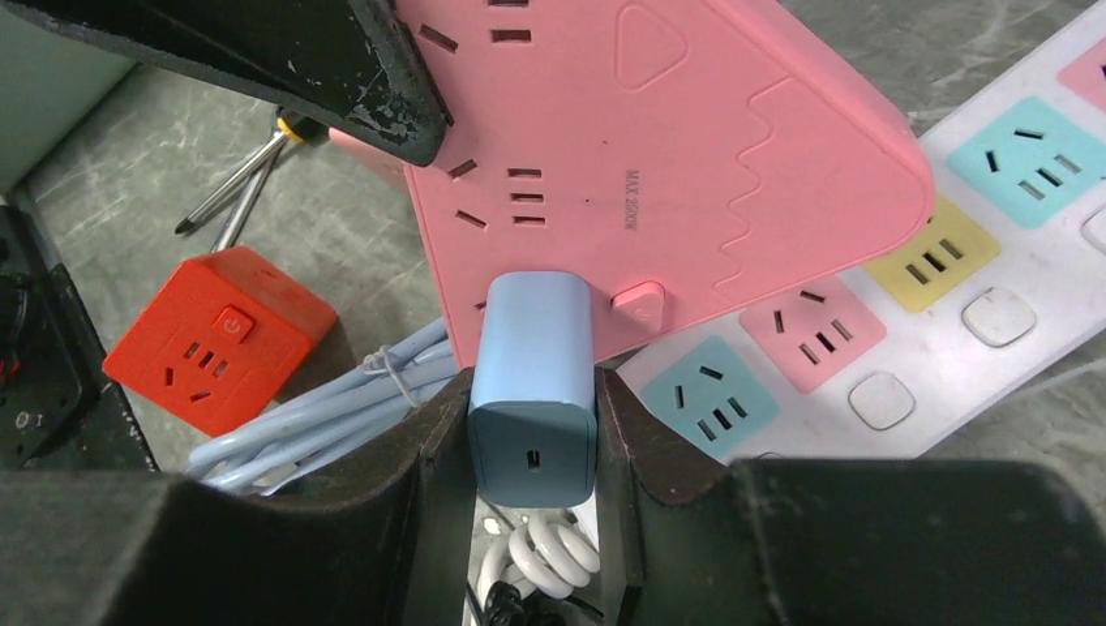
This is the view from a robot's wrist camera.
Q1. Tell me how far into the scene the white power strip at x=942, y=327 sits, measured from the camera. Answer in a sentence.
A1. From the lens, the white power strip at x=942, y=327 is about 0.172 m away.

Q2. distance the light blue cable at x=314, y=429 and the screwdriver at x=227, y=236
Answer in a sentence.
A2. The segment joining the light blue cable at x=314, y=429 and the screwdriver at x=227, y=236 has a length of 0.182 m.

